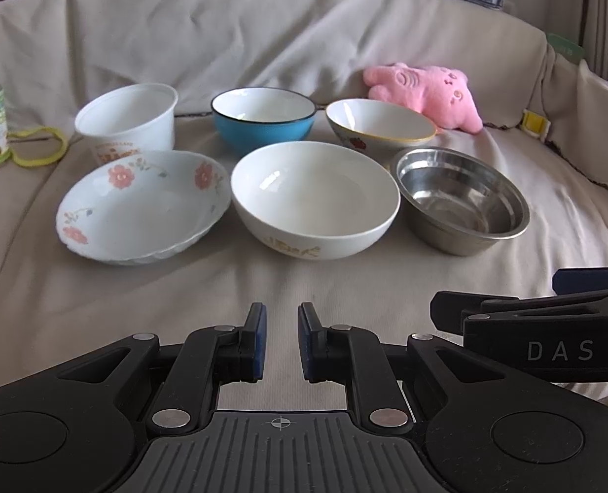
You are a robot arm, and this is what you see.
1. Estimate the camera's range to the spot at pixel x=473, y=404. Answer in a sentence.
From the lens, the spot at pixel x=473, y=404 is about 6.4 centimeters away.
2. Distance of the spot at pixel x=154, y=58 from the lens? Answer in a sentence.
From the lens, the spot at pixel x=154, y=58 is about 55.5 centimeters away.
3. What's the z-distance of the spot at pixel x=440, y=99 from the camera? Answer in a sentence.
From the lens, the spot at pixel x=440, y=99 is about 62.3 centimeters away.
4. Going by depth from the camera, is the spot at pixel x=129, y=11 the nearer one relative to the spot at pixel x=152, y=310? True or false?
False.
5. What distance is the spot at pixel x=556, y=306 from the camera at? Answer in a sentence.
The depth at the spot at pixel x=556, y=306 is 10.0 centimeters.
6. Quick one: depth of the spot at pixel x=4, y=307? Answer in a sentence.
Looking through the camera, the spot at pixel x=4, y=307 is about 26.7 centimeters away.
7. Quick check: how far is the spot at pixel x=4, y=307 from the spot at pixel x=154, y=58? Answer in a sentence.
The spot at pixel x=4, y=307 and the spot at pixel x=154, y=58 are 49.2 centimeters apart.
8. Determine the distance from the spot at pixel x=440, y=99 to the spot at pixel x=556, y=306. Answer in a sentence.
The Euclidean distance from the spot at pixel x=440, y=99 to the spot at pixel x=556, y=306 measures 62.5 centimeters.
